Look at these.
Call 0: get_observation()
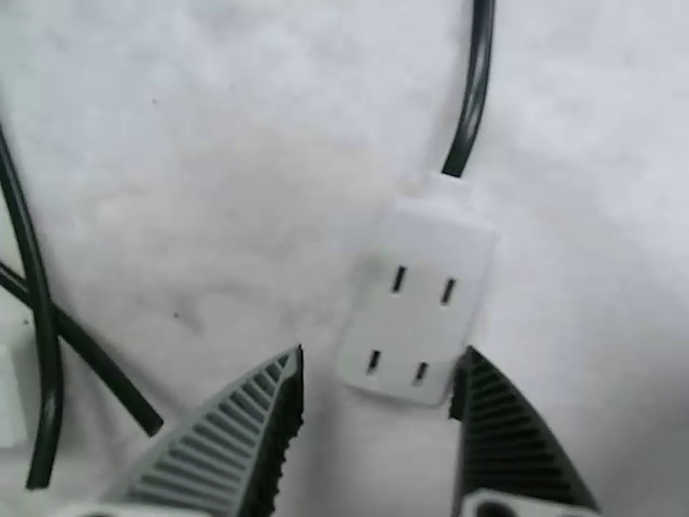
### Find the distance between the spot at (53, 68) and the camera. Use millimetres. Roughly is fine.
roughly 128 mm

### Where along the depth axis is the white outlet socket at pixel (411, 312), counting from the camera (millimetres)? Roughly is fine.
roughly 138 mm

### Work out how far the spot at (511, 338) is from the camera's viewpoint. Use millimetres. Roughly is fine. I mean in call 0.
roughly 147 mm

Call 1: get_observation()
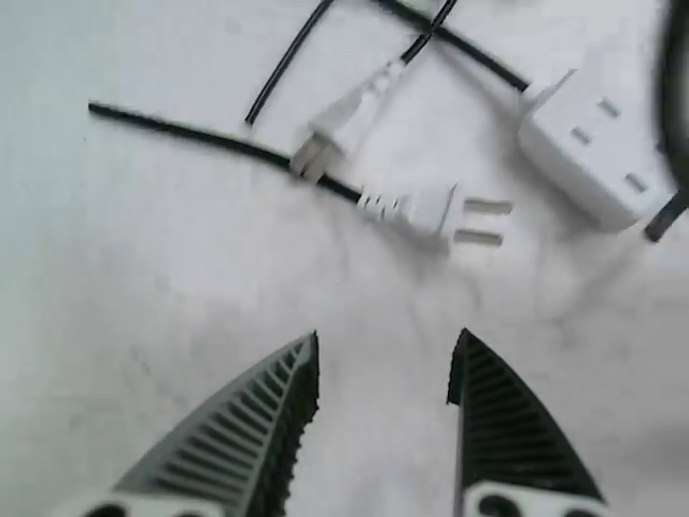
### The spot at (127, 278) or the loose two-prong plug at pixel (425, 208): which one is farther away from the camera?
the spot at (127, 278)

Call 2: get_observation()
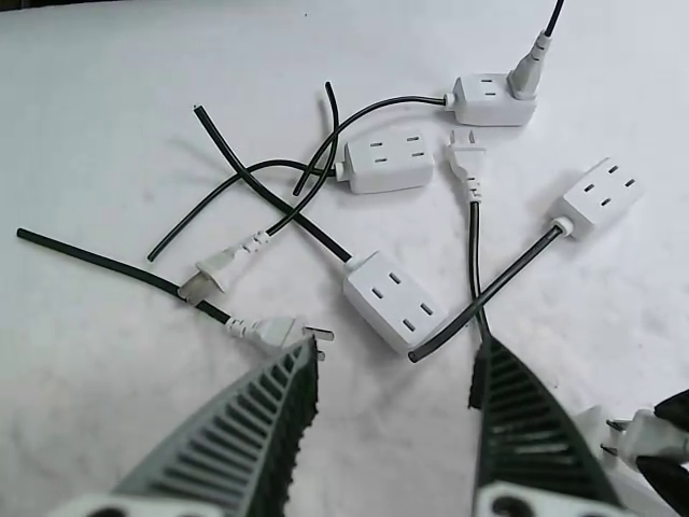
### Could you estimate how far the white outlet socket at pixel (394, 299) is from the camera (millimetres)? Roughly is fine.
roughly 214 mm

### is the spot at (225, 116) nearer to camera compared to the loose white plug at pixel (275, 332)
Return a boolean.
false

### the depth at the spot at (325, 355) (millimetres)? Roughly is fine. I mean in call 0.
roughly 149 mm

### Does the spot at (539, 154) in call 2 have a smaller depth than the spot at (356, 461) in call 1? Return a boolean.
false

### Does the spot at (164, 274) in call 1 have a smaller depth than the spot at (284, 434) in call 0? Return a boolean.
false

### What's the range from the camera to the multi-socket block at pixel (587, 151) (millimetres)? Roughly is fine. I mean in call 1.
roughly 144 mm

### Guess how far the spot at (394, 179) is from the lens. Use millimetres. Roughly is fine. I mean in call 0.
roughly 134 mm

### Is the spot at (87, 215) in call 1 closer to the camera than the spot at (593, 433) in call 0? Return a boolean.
false

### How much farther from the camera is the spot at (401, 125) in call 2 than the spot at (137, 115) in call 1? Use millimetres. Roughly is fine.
91 mm

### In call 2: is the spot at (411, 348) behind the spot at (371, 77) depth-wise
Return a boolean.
false

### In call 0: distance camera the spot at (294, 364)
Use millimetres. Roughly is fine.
roughly 115 mm

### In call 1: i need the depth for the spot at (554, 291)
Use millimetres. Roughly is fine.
roughly 149 mm

